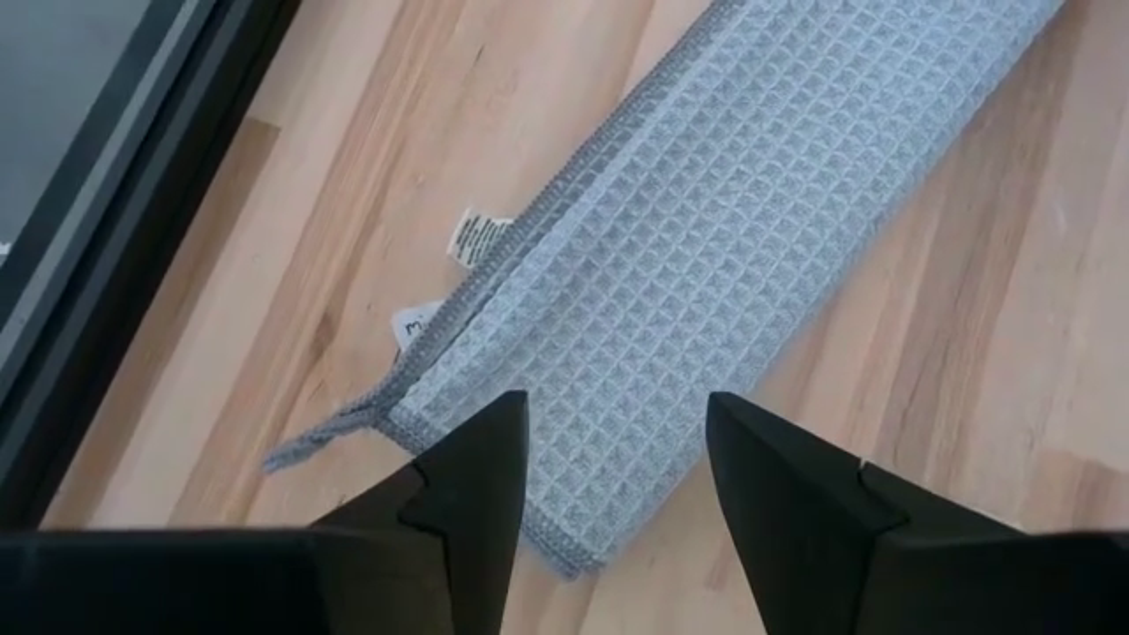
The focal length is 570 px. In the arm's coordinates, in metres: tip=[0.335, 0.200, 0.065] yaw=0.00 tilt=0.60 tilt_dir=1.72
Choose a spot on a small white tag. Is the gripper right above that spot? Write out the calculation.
Small white tag: at (480, 230)
Spot straight below the gripper: (627, 440)
Offset right in the picture ≈ -0.047 m
Offset up in the picture ≈ 0.070 m
Picture right, in the arm's axes = (cos(yaw), sin(yaw)) = (cos(0.00), sin(0.00)) = (1.000, 0.000)
Picture up, in the arm's axes = (-sin(yaw), cos(yaw)) = (0.000, 1.000)
Move = offset right × picture right + offset up × picture up = -0.047 × (1.000, 0.000) + 0.070 × (0.000, 1.000) = (-0.047, 0.070) m
New position = tip + move = (0.335, 0.200) + (-0.047, 0.070) = (0.288, 0.270) m
Distance to move = √((-0.047)² + 0.070²) = 0.084 m
Lined up (within 0.02 m)? 0.084 ≥ 0.02, so no
